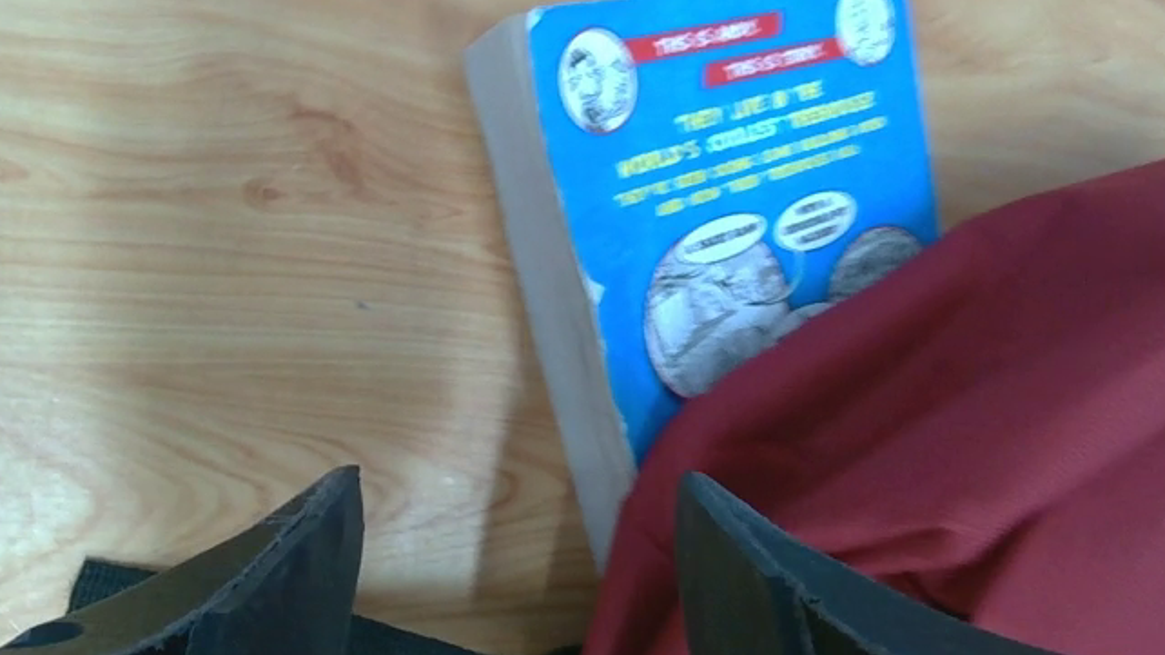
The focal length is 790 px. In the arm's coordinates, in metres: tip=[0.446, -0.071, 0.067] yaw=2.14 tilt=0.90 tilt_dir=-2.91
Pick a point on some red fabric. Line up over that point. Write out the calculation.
Red fabric: at (1004, 430)
Where the gripper would land: (430, 448)
Error right in the picture ≈ 0.100 m
Error up in the picture ≈ 0.010 m
Picture right, in the arm's axes = (cos(yaw), sin(yaw)) = (cos(2.14), sin(2.14)) = (-0.539, 0.842)
Picture up, in the arm's axes = (-sin(yaw), cos(yaw)) = (-0.842, -0.539)
Move = error right × picture right + error up × picture up = 0.100 × (-0.539, 0.842) + 0.010 × (-0.842, -0.539) = (-0.062, 0.079) m
New position = tip + move = (0.446, -0.071) + (-0.062, 0.079) = (0.384, 0.008) m
Length of the move = √((-0.062)² + 0.079²) = 0.100 m
Already lined up (within 0.02 m)? 0.100 ≥ 0.02, so no
